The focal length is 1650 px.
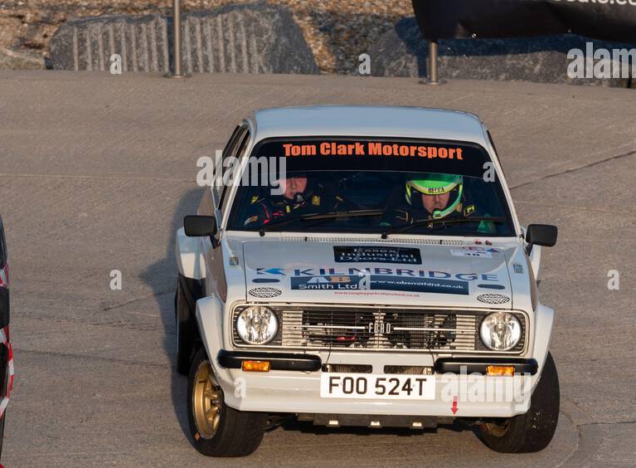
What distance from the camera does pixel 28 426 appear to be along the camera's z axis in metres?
8.47

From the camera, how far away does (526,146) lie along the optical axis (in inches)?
570

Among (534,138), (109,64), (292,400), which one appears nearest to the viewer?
(292,400)

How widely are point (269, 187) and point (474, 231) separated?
3.64 ft

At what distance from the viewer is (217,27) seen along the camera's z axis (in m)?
17.9

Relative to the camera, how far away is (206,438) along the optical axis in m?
8.10

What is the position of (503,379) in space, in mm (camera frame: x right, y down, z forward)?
(871, 683, 7797)

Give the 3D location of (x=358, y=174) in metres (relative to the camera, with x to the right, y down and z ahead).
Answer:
(0.22, -0.32, 8.88)

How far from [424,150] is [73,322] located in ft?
9.30

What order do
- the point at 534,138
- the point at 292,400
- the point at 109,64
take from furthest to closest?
the point at 109,64, the point at 534,138, the point at 292,400

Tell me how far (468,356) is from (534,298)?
1.60ft

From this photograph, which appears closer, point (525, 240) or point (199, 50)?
point (525, 240)

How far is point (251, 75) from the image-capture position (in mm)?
16498

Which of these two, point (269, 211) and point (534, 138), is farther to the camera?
point (534, 138)

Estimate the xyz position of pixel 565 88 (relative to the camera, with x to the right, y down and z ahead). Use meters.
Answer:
(2.42, -1.43, 16.25)

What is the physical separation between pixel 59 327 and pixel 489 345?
3.53 metres

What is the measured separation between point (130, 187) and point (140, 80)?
277 cm

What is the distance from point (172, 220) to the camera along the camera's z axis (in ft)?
41.7

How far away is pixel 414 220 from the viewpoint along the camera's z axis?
8673mm

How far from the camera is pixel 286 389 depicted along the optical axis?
7672 mm

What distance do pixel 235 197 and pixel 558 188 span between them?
17.4 feet

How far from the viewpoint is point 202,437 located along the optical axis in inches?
320

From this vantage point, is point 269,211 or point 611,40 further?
point 611,40
